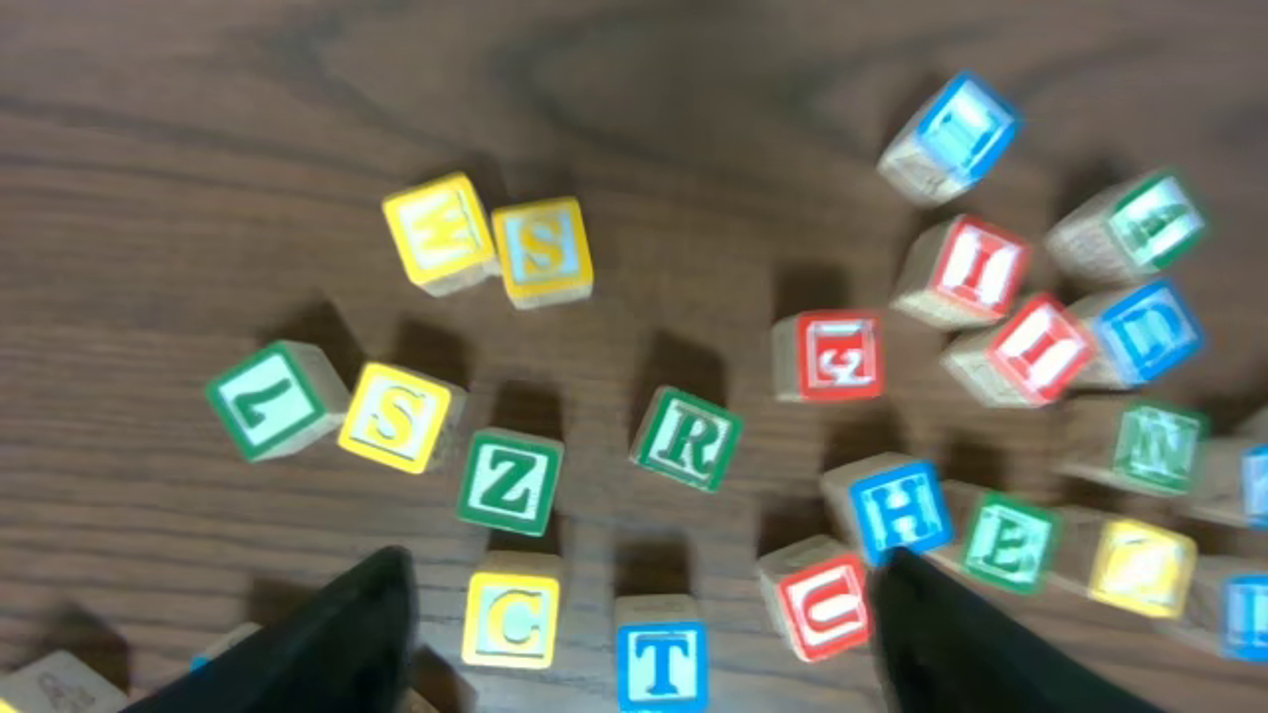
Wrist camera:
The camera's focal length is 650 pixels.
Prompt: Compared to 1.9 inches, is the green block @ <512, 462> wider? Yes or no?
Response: No.

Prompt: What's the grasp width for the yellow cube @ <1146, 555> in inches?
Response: 1.4

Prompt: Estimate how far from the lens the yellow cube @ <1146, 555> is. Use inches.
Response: 9.0

